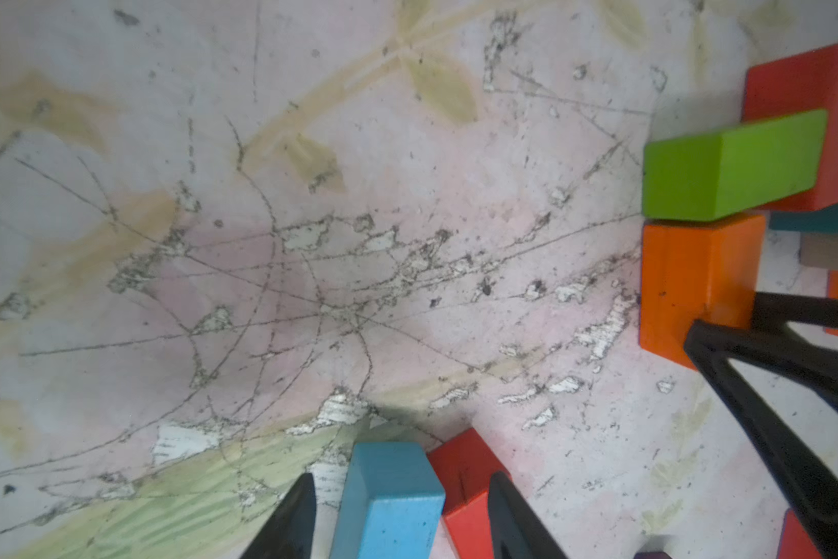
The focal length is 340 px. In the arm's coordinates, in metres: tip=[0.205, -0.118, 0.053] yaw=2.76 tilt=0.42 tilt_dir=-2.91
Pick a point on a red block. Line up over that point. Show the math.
Red block: pixel (466, 478)
Where the gripper would land: (366, 411)
Gap right in the image ~ 0.033 m
Gap up in the image ~ -0.021 m
Image right, in the arm's axes = (cos(yaw), sin(yaw)) = (cos(2.76), sin(2.76)) = (-0.928, 0.372)
Image up, in the arm's axes = (-sin(yaw), cos(yaw)) = (-0.372, -0.928)
Move = gap right * image right + gap up * image up = 0.033 * (-0.928, 0.372) + (-0.021) * (-0.372, -0.928) = (-0.023, 0.032) m
New position = tip + move = (0.205, -0.118) + (-0.023, 0.032) = (0.182, -0.086) m
Length of the move = sqrt((-0.023)**2 + 0.032**2) = 0.039 m
Lined up to begin with (within 0.02 m)? 0.039 >= 0.02, so no
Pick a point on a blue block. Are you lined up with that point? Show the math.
Blue block: pixel (385, 519)
Where the gripper would land: (366, 411)
Gap right in the image ~ -0.001 m
Gap up in the image ~ -0.021 m
Image right, in the arm's axes = (cos(yaw), sin(yaw)) = (cos(2.76), sin(2.76)) = (-0.928, 0.372)
Image up, in the arm's axes = (-sin(yaw), cos(yaw)) = (-0.372, -0.928)
Move = gap right * image right + gap up * image up = -0.001 * (-0.928, 0.372) + (-0.021) * (-0.372, -0.928) = (0.009, 0.019) m
New position = tip + move = (0.205, -0.118) + (0.009, 0.019) = (0.214, -0.099) m
Length of the move = sqrt(0.009**2 + 0.019**2) = 0.021 m
Lined up (within 0.02 m)? 0.021 >= 0.02, so no
